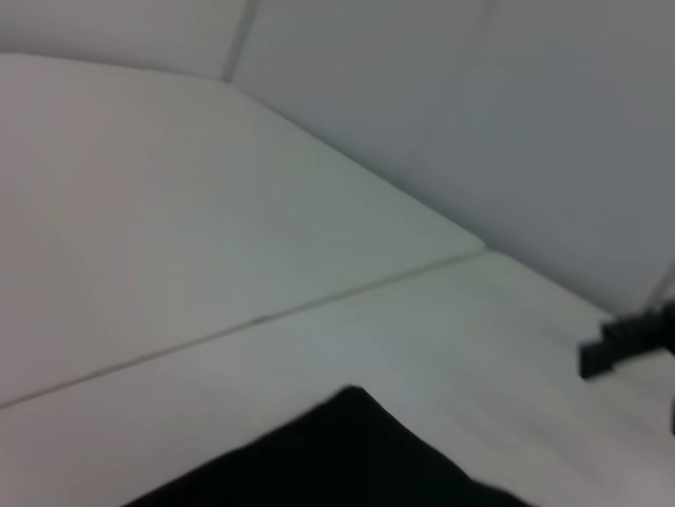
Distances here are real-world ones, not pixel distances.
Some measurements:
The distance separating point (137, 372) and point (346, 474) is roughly 0.15 m.
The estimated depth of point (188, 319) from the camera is 0.48 m.
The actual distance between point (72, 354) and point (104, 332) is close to 0.03 m.
